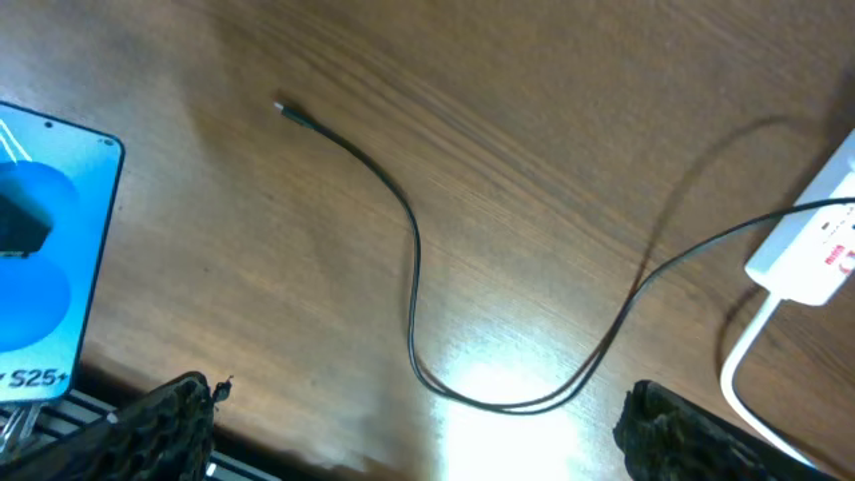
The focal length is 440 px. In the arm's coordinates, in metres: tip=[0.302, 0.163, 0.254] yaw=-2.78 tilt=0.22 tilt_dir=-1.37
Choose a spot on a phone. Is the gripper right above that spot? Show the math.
Phone: at (60, 158)
Going straight down, the gripper lands at: (413, 215)
Gap right in the image ~ -0.201 m
Gap up in the image ~ 0.047 m
Image right, in the arm's axes = (cos(yaw), sin(yaw)) = (cos(-2.78), sin(-2.78)) = (-0.935, -0.354)
Image up, in the arm's axes = (-sin(yaw), cos(yaw)) = (0.354, -0.935)
Move = gap right * image right + gap up * image up = -0.201 * (-0.935, -0.354) + 0.047 * (0.354, -0.935) = (0.205, 0.027) m
Goal = tip + move = (0.302, 0.163) + (0.205, 0.027) = (0.507, 0.190) m
Length of the move = sqrt(0.205**2 + 0.027**2) = 0.207 m
Lined up (within 0.02 m)? 0.207 >= 0.02, so no
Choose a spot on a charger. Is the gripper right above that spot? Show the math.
Charger: at (799, 265)
Going straight down, the gripper lands at: (413, 215)
Gap right in the image ~ 0.306 m
Gap up in the image ~ -0.036 m
Image right, in the arm's axes = (cos(yaw), sin(yaw)) = (cos(-2.78), sin(-2.78)) = (-0.935, -0.354)
Image up, in the arm's axes = (-sin(yaw), cos(yaw)) = (0.354, -0.935)
Move = gap right * image right + gap up * image up = 0.306 * (-0.935, -0.354) + (-0.036) * (0.354, -0.935) = (-0.299, -0.075) m
Goal = tip + move = (0.302, 0.163) + (-0.299, -0.075) = (0.003, 0.088) m
Length of the move = sqrt((-0.299)**2 + (-0.075)**2) = 0.308 m
Lined up (within 0.02 m)? 0.308 >= 0.02, so no
